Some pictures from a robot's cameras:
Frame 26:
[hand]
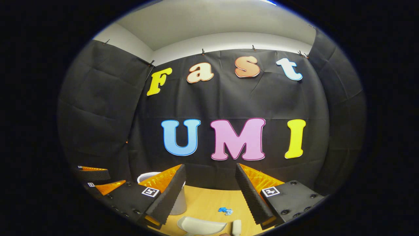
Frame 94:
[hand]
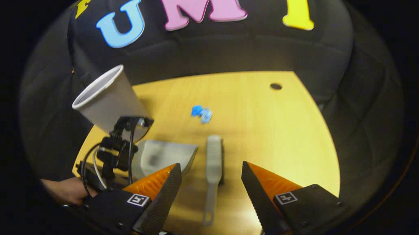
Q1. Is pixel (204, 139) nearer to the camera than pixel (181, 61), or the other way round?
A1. pixel (204, 139)

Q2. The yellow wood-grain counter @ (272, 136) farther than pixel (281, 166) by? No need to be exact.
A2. approx. 69 mm

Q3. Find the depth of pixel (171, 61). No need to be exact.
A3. approx. 641 mm

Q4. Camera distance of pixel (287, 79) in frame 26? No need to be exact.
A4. approx. 639 mm

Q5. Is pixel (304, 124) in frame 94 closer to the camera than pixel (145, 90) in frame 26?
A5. yep

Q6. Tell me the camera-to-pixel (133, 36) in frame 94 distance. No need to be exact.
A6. approx. 500 mm

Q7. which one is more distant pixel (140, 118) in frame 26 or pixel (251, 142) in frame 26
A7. pixel (140, 118) in frame 26

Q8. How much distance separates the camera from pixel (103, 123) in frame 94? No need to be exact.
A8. approx. 318 mm

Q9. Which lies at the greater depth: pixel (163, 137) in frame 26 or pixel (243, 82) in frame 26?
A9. pixel (163, 137) in frame 26

